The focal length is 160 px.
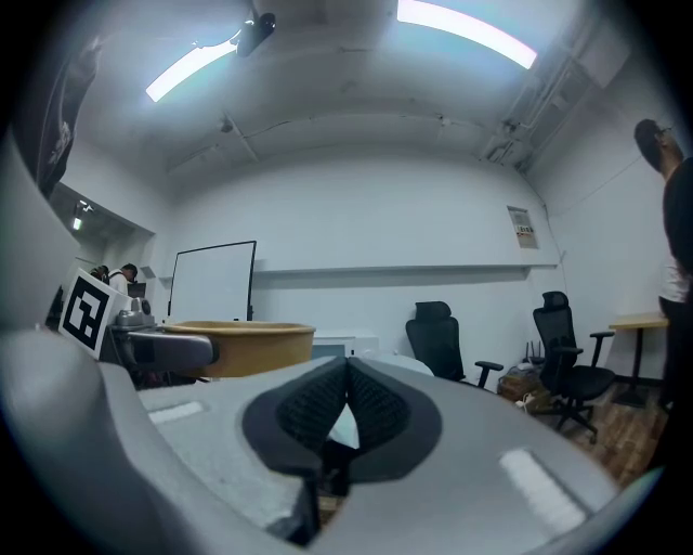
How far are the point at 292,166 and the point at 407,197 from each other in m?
1.396

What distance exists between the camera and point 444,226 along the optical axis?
142.3 centimetres

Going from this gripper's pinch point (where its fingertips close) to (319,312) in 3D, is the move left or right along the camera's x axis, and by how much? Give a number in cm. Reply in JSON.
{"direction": "left", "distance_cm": 24.4}

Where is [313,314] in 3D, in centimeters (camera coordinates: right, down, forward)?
(-31.3, 35.6, 149.3)

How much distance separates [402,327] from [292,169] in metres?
2.112

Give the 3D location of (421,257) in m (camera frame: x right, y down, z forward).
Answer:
(0.668, -0.174, 1.377)

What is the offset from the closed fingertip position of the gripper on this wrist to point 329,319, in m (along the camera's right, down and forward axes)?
(-0.151, 0.338, 1.369)

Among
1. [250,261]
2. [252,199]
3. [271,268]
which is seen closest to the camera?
[250,261]

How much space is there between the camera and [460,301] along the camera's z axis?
140.6 cm

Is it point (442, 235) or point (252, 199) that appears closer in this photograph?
point (442, 235)

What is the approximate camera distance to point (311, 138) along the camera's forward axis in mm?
1616

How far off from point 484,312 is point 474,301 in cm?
16.7

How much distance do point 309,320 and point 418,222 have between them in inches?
54.86

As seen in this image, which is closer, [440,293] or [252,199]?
[440,293]

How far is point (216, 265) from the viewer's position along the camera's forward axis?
1.341 m

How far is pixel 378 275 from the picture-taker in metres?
1.516

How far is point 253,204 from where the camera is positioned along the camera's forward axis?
5.377 ft

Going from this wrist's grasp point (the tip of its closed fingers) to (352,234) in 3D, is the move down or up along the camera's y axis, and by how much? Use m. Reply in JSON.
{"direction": "up", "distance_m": 0.441}

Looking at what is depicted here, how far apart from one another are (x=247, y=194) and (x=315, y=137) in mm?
1084

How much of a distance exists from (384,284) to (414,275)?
298mm

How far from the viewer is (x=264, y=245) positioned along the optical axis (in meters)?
1.516

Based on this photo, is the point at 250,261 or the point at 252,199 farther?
the point at 252,199

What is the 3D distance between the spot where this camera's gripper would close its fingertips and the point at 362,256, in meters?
1.339

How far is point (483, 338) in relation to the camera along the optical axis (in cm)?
131.3

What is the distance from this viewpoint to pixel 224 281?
130.0 centimetres

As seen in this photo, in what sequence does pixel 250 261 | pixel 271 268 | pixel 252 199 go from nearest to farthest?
pixel 250 261, pixel 271 268, pixel 252 199

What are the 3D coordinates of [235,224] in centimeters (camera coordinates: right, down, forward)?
(-126.8, -59.3, 160.6)
